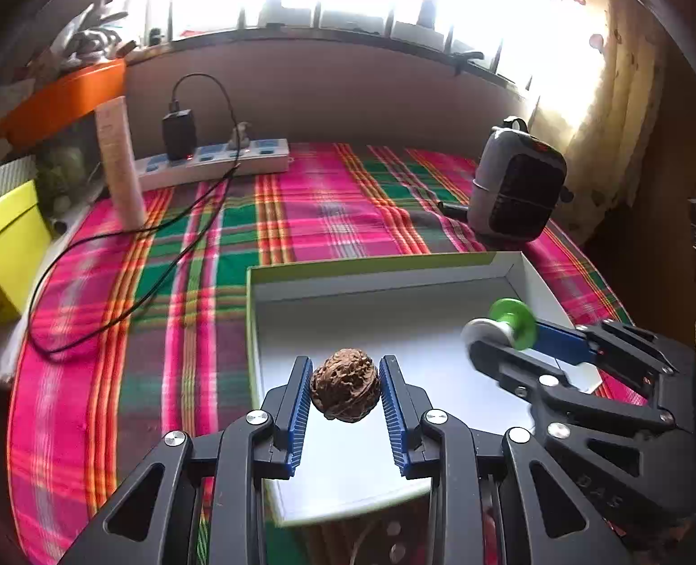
- How far is the spot at (361, 66) from where the picture was taken? Tell me briefly.
- About 40.9 cm from the camera.
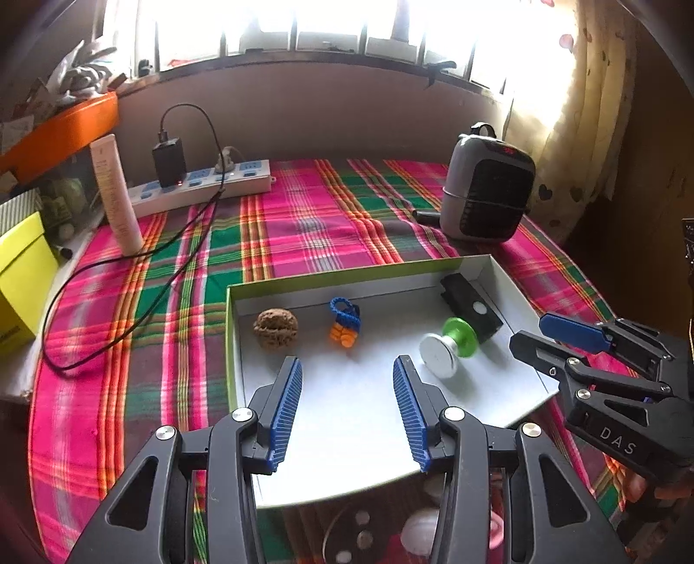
- How far is the spot at (478, 278) from where the picture was taken? Tell me briefly.
- About 25.9 cm from the camera.
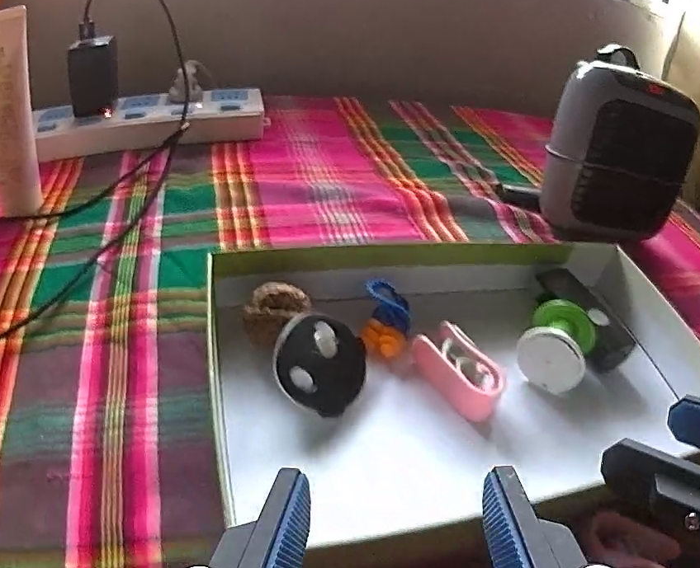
- How far is the spot at (200, 115) from where the picture was taken? Tell me briefly.
- About 40.1 cm from the camera.
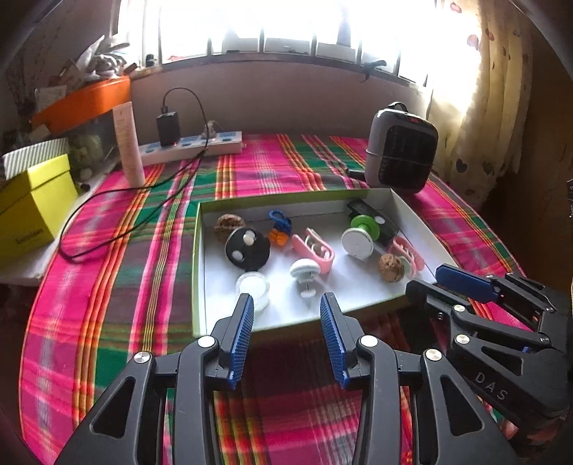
- How far is the spot at (109, 182) from where the picture was taken? Tell me briefly.
- About 32.5 cm from the camera.
